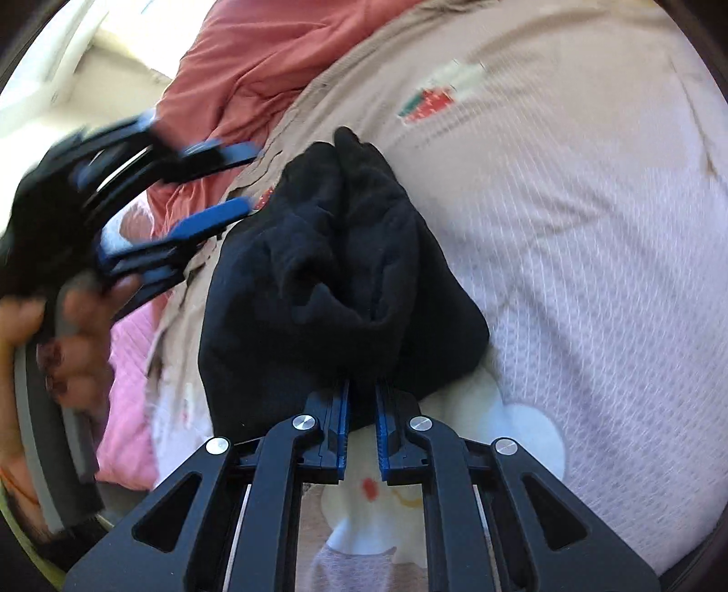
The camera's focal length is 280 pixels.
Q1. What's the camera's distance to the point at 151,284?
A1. About 146 mm

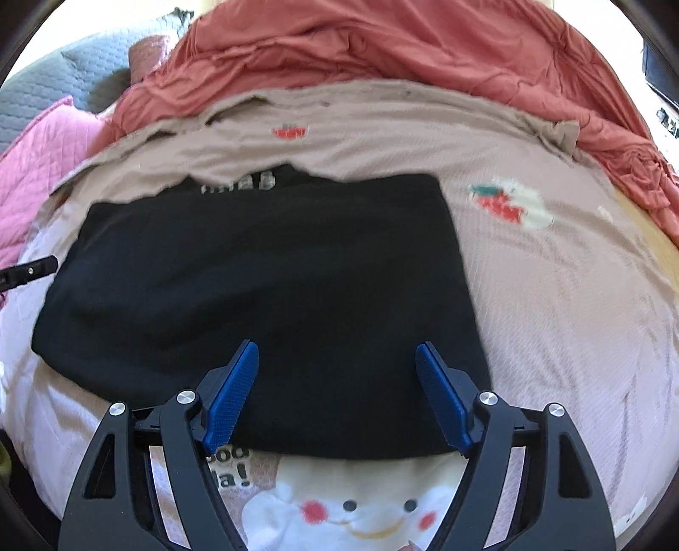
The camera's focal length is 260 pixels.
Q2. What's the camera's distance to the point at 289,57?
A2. About 380 mm

